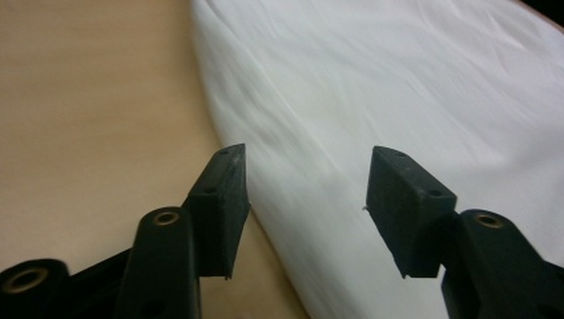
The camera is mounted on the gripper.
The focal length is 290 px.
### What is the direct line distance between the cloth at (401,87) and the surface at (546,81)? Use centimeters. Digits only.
19.1

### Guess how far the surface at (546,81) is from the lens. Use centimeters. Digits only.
31.8

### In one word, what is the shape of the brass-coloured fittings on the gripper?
Round

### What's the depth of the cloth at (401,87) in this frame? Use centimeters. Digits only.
26.6

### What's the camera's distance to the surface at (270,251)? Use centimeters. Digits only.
15.5

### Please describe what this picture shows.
The picture shows the two dark jaws of a gripper held open above a slightly wrinkled white cloth, which lies on a light tan surface.

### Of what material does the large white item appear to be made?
It appears to be made of thin woven fabric.

